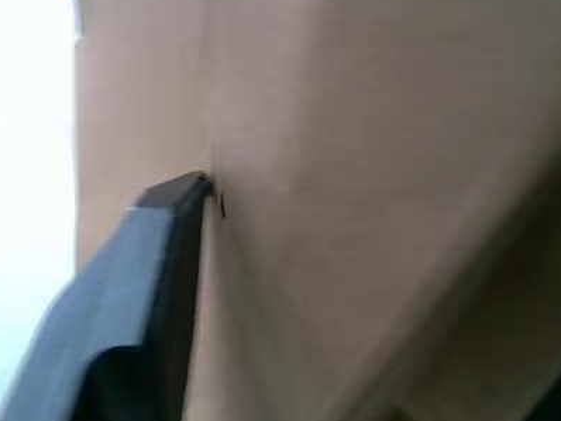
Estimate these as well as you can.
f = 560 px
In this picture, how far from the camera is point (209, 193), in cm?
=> 9.4
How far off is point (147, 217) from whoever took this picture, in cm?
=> 7.4
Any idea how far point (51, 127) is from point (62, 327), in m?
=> 0.171
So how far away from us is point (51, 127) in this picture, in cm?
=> 21.6
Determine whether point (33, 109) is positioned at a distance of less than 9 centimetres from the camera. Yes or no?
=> no
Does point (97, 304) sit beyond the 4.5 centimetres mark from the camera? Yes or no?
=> yes
